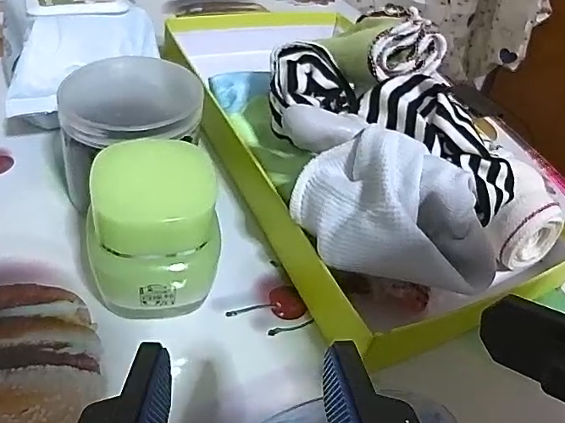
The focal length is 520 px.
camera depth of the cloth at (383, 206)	19 cm
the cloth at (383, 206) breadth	7 cm
